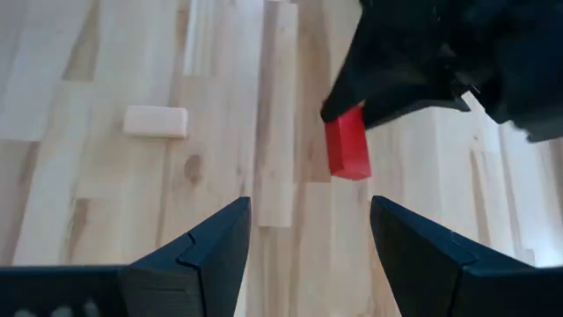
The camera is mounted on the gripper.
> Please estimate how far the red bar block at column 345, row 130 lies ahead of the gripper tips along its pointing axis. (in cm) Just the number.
9.8
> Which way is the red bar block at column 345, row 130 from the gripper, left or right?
right
